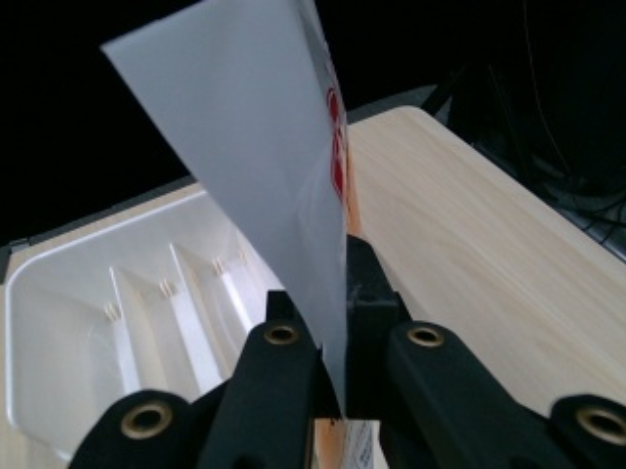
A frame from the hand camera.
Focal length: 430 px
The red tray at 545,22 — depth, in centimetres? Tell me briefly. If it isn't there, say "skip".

skip

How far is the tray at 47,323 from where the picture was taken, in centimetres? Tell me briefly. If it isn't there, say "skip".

The tray at 47,323 sits about 30.5 centimetres away.

